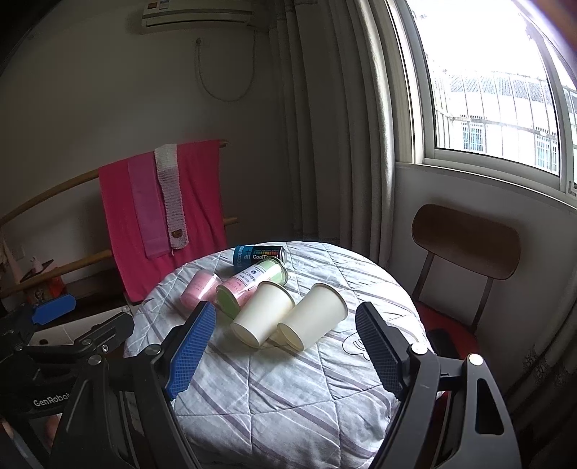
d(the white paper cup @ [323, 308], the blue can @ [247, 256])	23.9 cm
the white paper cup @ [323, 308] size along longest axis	9.5 cm
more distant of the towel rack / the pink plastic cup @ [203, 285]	the towel rack
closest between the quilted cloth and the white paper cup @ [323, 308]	the quilted cloth
